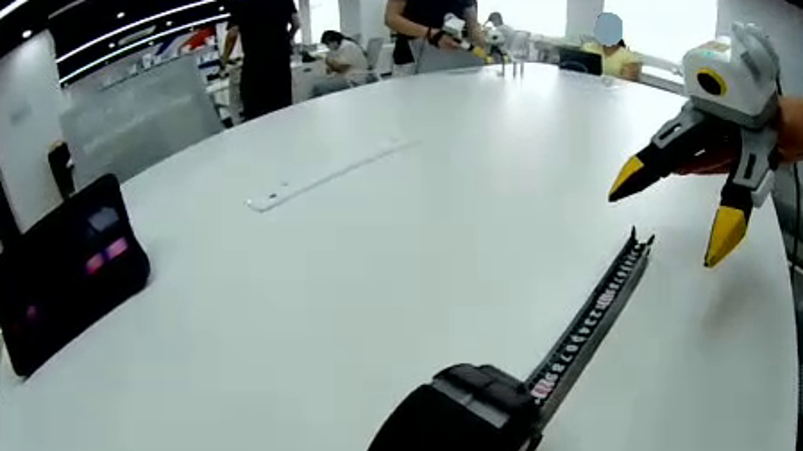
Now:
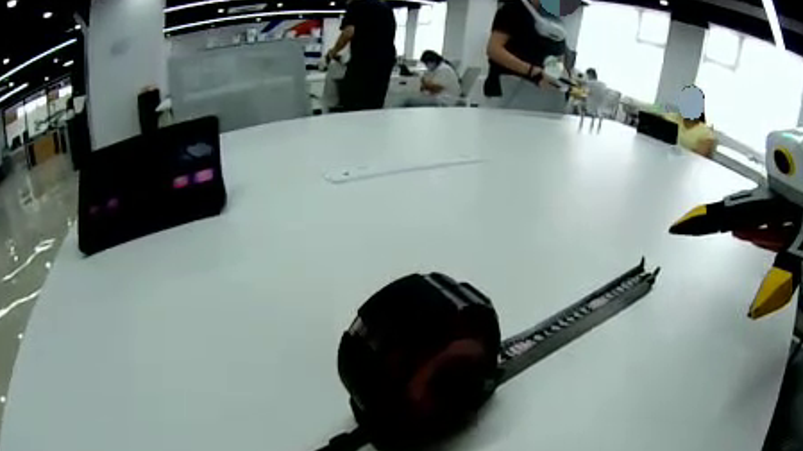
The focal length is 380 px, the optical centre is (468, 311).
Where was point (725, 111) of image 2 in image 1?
[642, 33]
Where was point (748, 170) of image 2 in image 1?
[674, 85]
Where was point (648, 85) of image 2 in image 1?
[556, 19]
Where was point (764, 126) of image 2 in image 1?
[682, 41]
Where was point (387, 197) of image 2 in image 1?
[324, 215]
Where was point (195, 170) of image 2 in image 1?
[106, 245]
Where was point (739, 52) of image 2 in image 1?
out of view
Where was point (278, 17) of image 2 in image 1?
[169, 35]
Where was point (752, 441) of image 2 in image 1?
[786, 414]
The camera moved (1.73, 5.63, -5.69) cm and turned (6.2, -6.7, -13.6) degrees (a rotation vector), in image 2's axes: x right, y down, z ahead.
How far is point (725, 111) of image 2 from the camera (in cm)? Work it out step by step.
Match in image 1: (642, 33)
Lens distortion: too large to triangulate
Depth ≈ 398.5 cm
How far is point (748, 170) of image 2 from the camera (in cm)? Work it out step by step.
Match in image 1: (674, 85)
Lens distortion: too large to triangulate
Depth ≈ 218.3 cm
